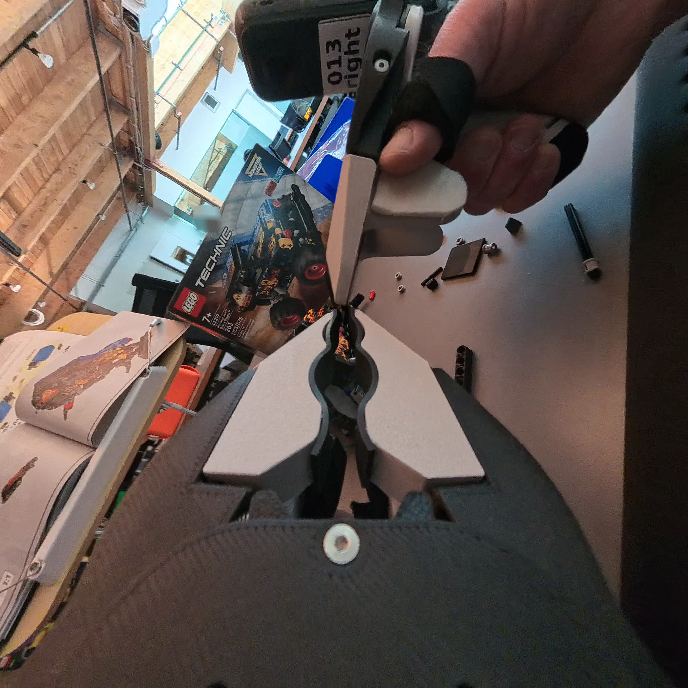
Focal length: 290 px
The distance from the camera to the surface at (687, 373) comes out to 10.0 cm.
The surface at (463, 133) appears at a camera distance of 14.4 cm.
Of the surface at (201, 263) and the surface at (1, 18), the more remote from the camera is the surface at (1, 18).
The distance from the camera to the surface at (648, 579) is 8.9 cm.
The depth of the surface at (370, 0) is 15.5 cm.
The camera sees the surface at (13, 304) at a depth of 464.2 cm.
